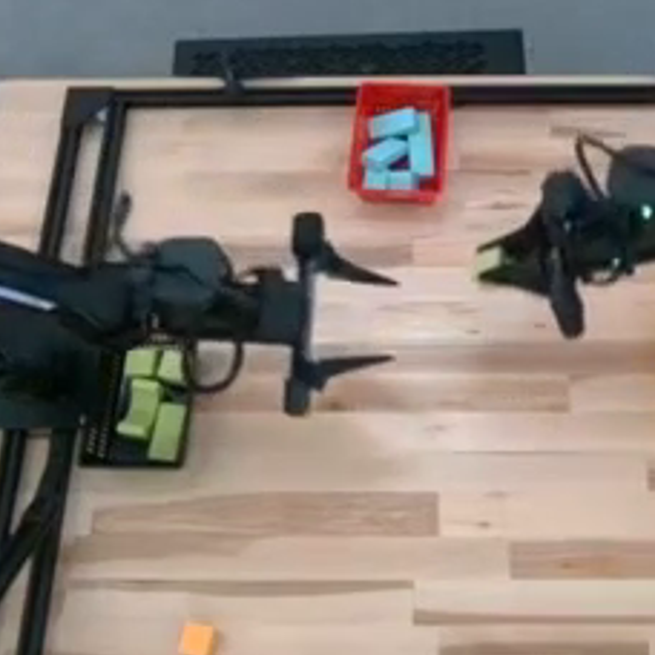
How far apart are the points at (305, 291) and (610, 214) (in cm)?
29.3
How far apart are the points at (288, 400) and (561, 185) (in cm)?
31.1
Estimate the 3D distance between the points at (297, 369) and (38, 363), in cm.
28.1
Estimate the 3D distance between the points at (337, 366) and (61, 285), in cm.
24.7
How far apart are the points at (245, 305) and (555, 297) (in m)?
0.278
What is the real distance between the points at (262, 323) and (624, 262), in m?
0.340
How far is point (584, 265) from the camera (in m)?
0.869
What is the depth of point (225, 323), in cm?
82.1
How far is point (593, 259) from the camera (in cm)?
86.3
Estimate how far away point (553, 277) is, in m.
0.829
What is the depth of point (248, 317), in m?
0.821
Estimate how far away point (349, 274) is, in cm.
84.8
